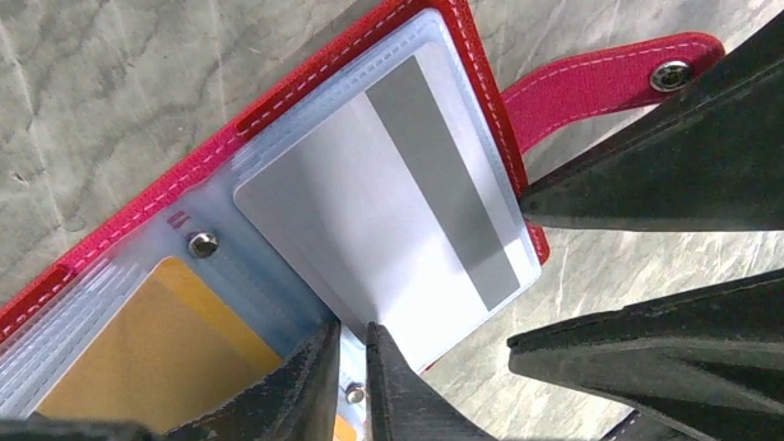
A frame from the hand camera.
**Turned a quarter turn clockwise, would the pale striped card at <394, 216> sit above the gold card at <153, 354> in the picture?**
no

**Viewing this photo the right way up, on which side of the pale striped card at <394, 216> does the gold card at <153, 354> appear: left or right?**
left

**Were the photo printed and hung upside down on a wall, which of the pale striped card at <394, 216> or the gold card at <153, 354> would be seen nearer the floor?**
the pale striped card

